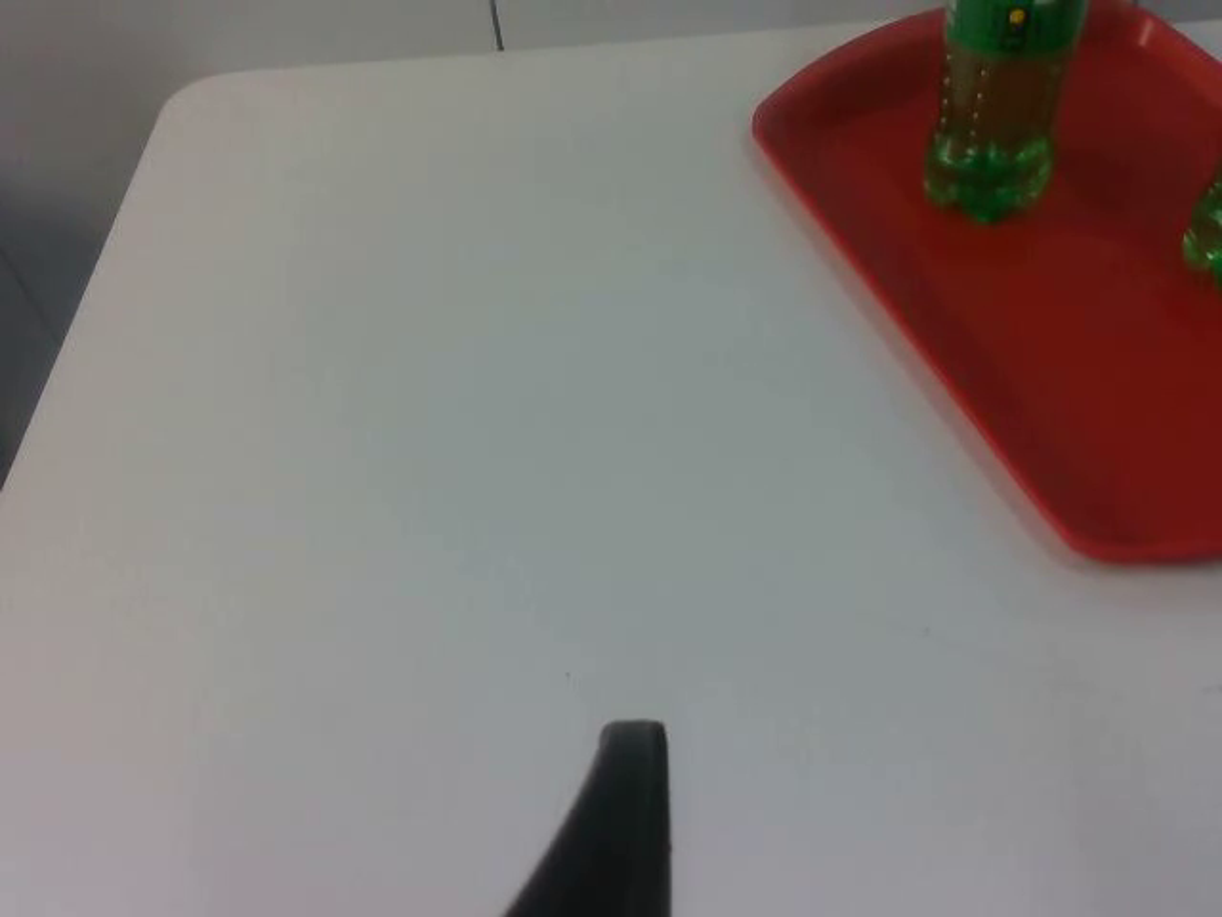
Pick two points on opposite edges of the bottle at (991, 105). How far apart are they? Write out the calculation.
True size ≈ 5.4 cm
Edges: (940, 98), (1055, 115)
Size in pixels = √((1055 - 940)² + (115 - 98)²) = 116 px
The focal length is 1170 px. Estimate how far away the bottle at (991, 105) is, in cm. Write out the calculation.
Distance from the camera = focal length × true size / size in pixels = 1170 × 5.4 / 116 = 54.5 cm
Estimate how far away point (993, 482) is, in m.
0.492
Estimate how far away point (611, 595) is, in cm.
47.1
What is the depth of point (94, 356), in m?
0.590
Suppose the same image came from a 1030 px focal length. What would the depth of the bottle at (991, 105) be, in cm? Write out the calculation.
Distance from the camera = focal length × true size / size in pixels = 1030 × 5.4 / 116 = 47.9 cm
